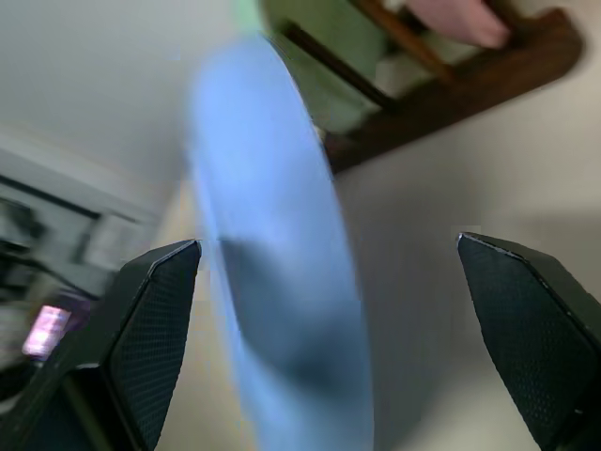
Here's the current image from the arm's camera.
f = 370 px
[request] What's the depth of the surface at (374, 106) in this frame (centimetres)? Just the number.
[reply] 25.0
[request] What's the z-distance of the surface at (505, 317) from the camera (centimetres)? Just the number.
[reply] 8.1
[request] Based on this photo, what's the distance between the surface at (354, 337) and the surface at (577, 235) (centimetres)? Just the number.
[reply] 10.2
[request] Estimate the distance from the camera to the surface at (577, 235). Give it in centimetres. Just the number.
[reply] 13.1
[request] Report the depth value at the surface at (354, 337). Give it in centimetres. Just the number.
[reply] 8.5
[request] Estimate depth: the surface at (173, 337). Give it in centimetres. Just the number.
[reply] 7.9
[request] Quick check: how far is the surface at (543, 55) from the surface at (446, 58) (centimetres)? Just the number.
[reply] 7.5
